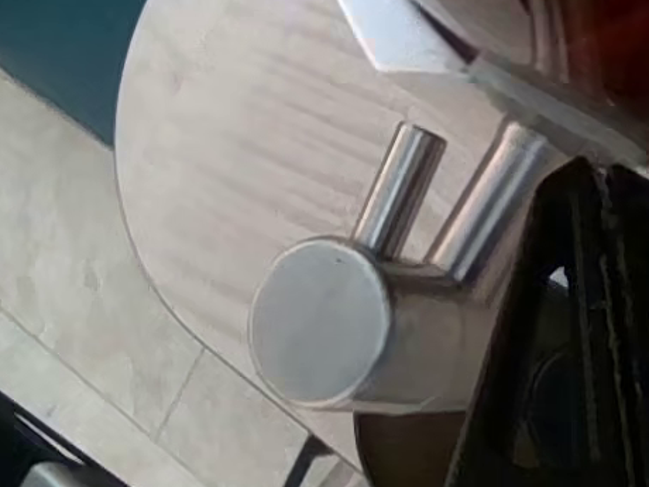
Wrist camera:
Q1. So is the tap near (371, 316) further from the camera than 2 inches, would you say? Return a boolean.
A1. True

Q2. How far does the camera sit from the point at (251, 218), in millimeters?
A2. Approx. 480 millimeters.

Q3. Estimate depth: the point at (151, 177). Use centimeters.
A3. Approx. 52.1 centimeters.

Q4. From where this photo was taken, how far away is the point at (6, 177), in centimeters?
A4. Approx. 180.5 centimeters.

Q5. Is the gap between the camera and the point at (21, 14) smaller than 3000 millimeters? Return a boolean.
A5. True

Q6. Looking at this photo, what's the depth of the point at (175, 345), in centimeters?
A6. Approx. 152.4 centimeters.

